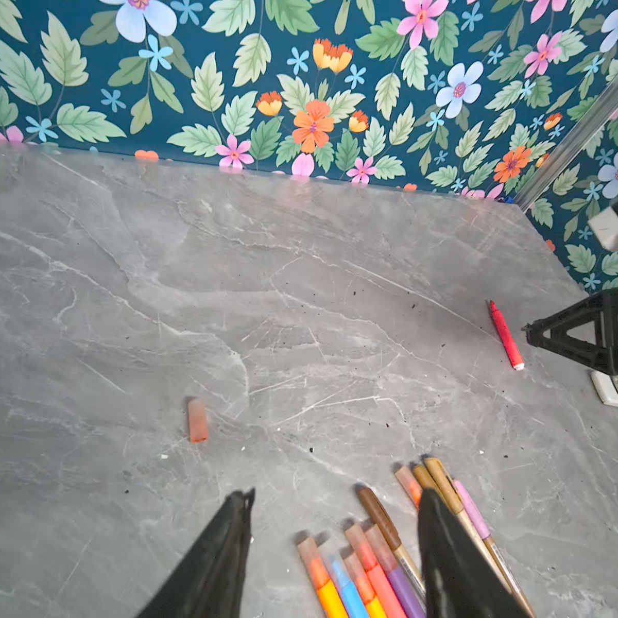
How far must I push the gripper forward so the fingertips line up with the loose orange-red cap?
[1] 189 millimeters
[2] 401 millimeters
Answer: 1
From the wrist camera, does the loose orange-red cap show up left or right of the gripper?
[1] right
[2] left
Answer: 2
